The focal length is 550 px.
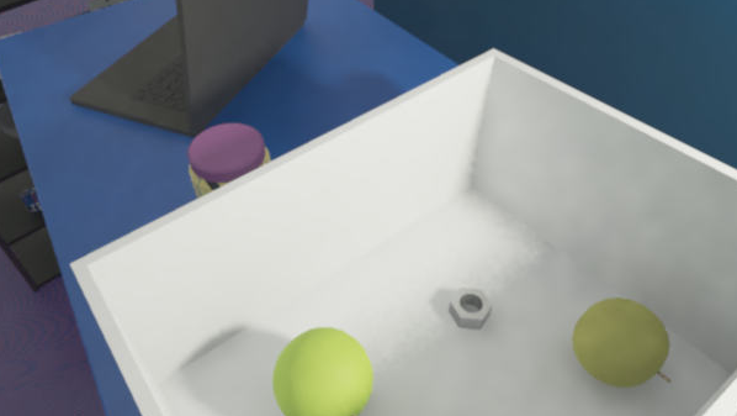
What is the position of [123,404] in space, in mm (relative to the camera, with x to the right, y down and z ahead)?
(-210, 167, 455)

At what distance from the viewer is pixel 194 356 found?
473mm

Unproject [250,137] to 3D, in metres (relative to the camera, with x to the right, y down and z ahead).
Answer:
(-0.109, -0.064, 0.490)

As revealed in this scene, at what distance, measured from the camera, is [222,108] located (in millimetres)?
737

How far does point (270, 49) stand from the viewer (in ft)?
2.661

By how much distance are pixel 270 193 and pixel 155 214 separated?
0.836 feet

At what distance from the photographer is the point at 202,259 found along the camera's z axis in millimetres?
409

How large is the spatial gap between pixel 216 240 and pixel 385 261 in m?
0.200

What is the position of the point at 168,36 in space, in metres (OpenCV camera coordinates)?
(-0.332, -0.282, 0.862)

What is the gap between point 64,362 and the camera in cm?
148.0

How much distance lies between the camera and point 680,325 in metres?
0.493

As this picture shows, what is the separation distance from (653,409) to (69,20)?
3.383ft

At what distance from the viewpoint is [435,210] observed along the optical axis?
1.976ft

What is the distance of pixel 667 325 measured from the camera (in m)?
0.504

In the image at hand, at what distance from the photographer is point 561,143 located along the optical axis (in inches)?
19.53
